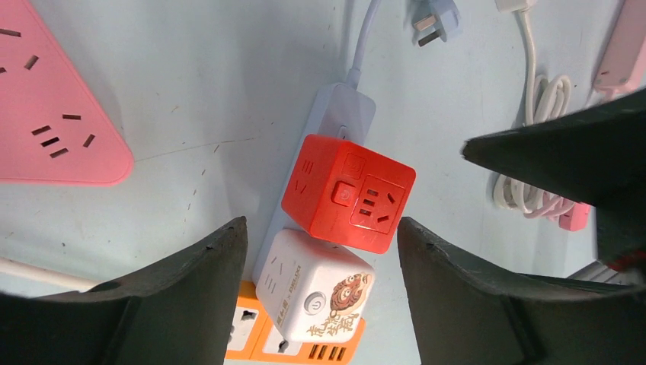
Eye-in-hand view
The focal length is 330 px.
The way the red cube socket must go, vertically in the frame, to land at the white socket block at pixel column 317, row 279 is down.
Horizontal side of the red cube socket where the fingertips appear: left
